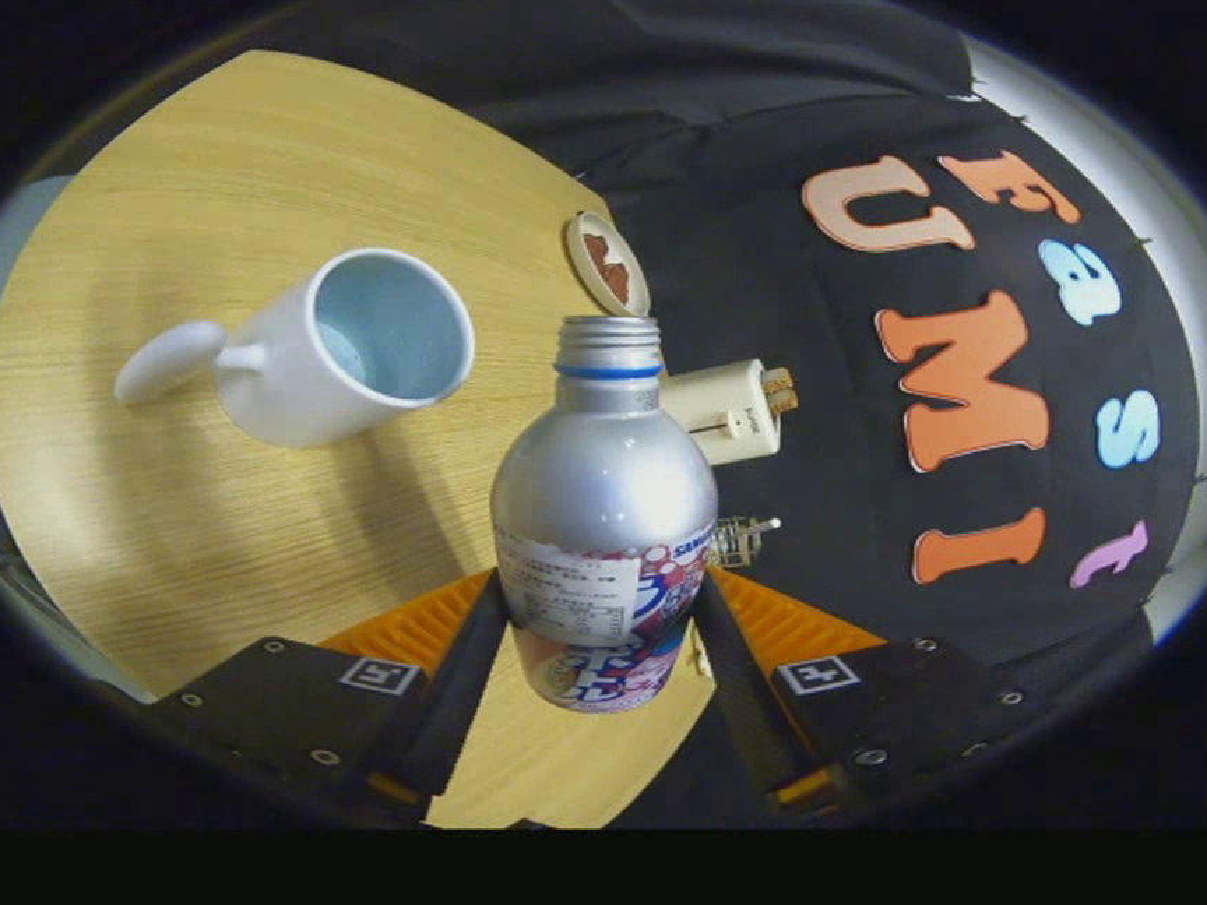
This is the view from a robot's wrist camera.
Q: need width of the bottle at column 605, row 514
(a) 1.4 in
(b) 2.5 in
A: b
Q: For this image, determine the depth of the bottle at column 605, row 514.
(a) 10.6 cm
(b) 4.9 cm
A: a
